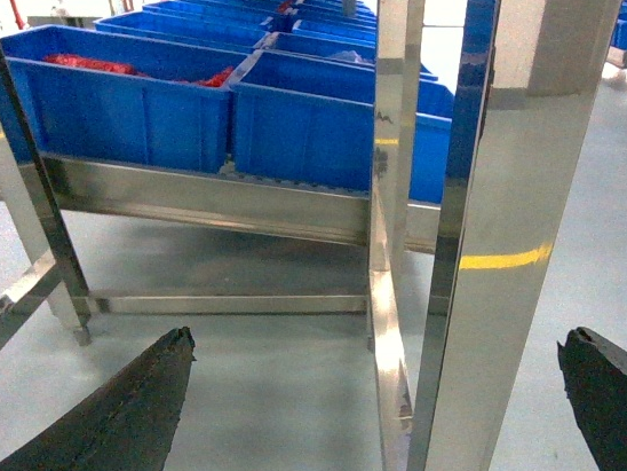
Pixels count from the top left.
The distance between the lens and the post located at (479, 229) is 7.1 inches.
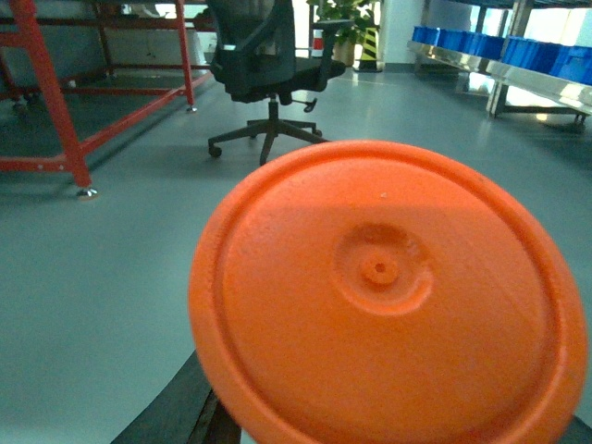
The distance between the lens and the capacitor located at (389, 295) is 2.8 inches.
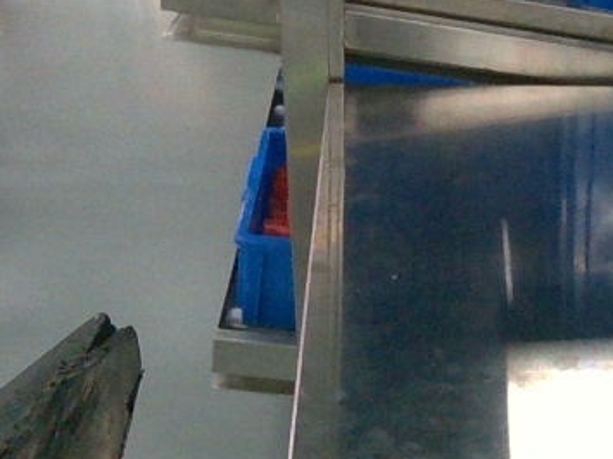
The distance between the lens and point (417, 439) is 13.5 inches.
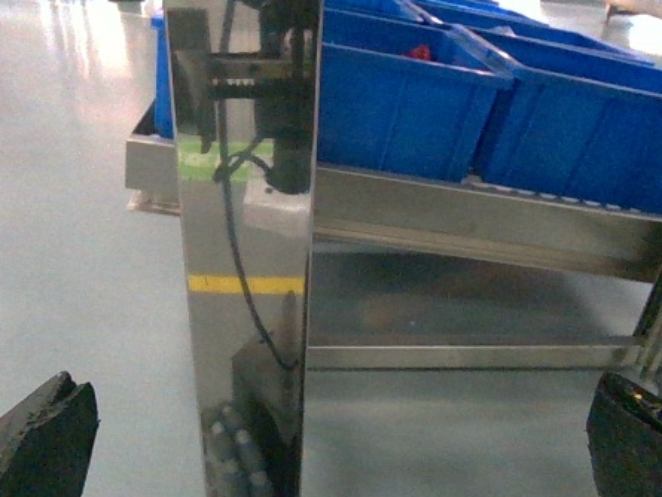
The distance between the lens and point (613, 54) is 49.3 inches.
